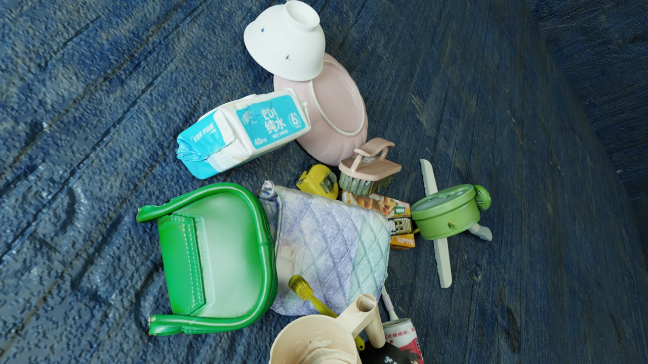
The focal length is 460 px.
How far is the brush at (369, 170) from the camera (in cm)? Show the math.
Edge pixels: (338, 166), (401, 166)
Actual size across the line of sight ~ 8.9 cm
Size in the image = 401 - 338 = 63 px
Distance from the camera = focal length * actual size / size in the image = 460 * 8.9 / 63 = 65.0 cm
